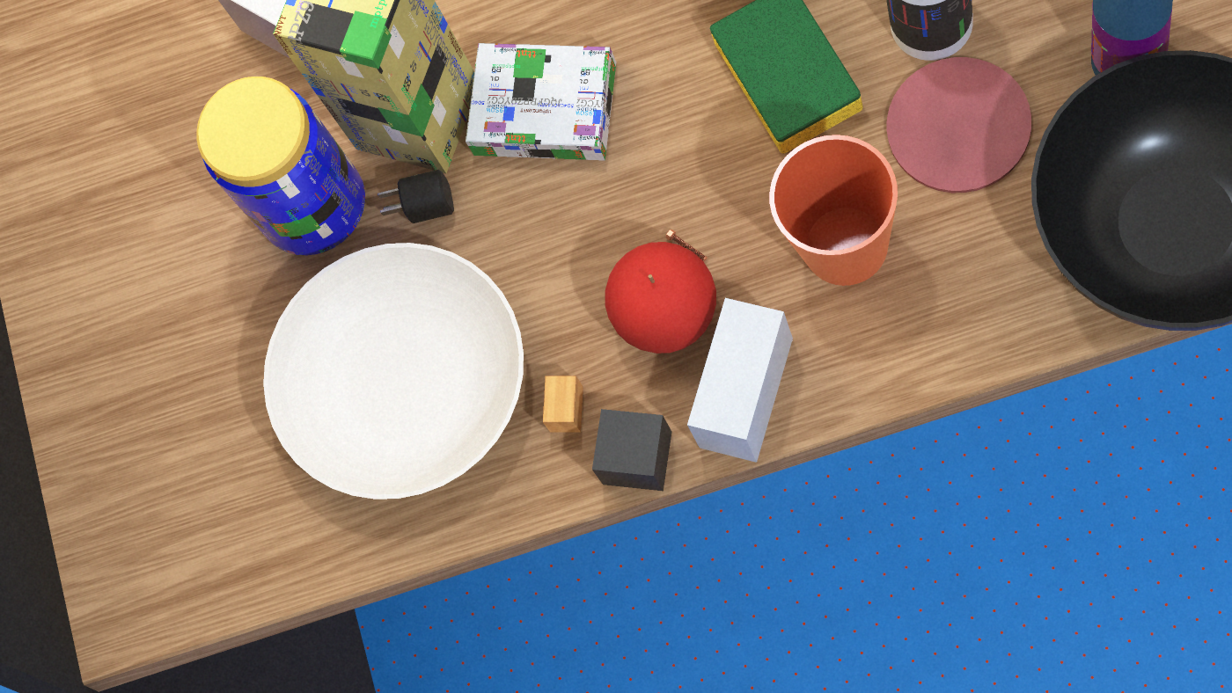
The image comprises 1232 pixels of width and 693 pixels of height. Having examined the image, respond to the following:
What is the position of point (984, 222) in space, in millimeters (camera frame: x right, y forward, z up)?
(239, 1613, 80)

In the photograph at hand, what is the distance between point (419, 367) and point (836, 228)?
0.951 ft

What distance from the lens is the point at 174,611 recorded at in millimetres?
1627

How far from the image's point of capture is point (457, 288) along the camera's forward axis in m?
1.64

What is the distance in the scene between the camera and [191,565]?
64.37 inches

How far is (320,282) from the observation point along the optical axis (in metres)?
1.64

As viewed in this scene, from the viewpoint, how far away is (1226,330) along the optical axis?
2457 millimetres

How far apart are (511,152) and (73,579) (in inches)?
16.04

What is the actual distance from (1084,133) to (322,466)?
53.5 cm

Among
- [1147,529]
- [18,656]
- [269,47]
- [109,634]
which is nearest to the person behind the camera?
[18,656]

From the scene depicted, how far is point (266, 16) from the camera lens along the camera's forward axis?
1664 mm

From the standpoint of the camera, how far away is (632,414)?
5.159 feet

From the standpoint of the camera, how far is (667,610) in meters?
2.47

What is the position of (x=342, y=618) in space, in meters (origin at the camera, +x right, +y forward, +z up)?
(-0.270, 2.455, -0.269)

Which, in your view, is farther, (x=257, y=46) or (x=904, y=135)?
(x=257, y=46)

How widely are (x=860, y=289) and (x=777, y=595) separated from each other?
88.7 cm

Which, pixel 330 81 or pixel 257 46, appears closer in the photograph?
pixel 330 81
